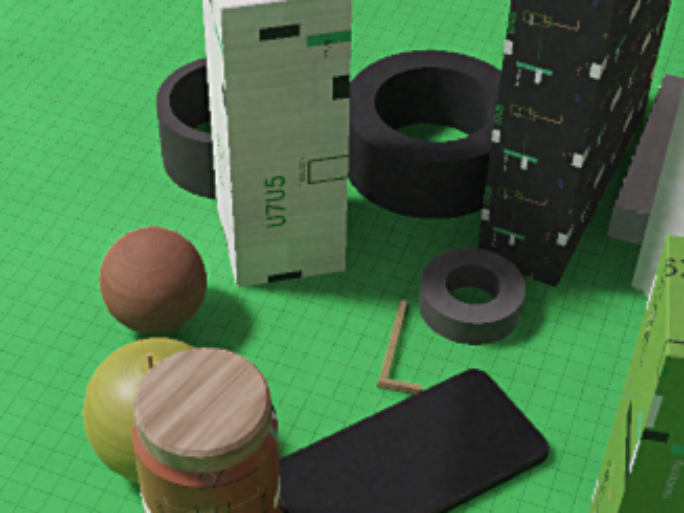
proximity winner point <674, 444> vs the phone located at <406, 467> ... point <674, 444>
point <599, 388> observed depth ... 0.710 meters
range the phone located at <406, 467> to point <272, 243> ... 0.160 meters
